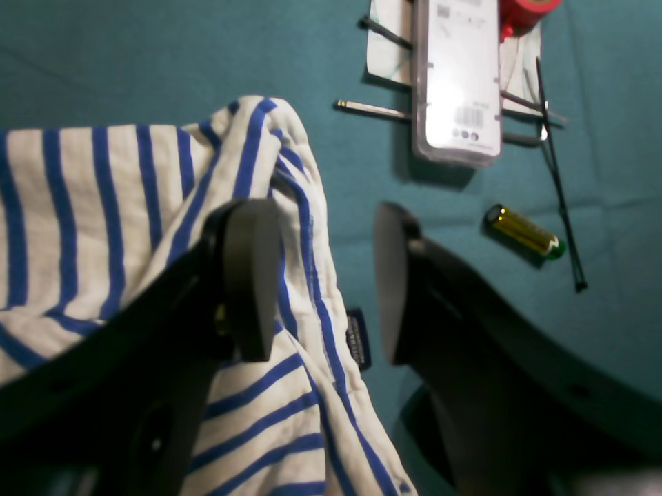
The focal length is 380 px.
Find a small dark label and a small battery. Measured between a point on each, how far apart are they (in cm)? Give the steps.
Small dark label: at (357, 333), depth ≈ 19.5 cm
Small battery: at (501, 218), depth ≈ 21.8 cm
Difference across the image ≈ 10.5 cm
Depth difference = 21.8 - 19.5 = 2.3 cm
Distance = √(difference across the image² + depth difference²) = √(10.5² + 2.3²) = 10.7 cm
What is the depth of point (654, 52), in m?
0.282
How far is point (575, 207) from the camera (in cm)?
24.6
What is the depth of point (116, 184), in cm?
16.8
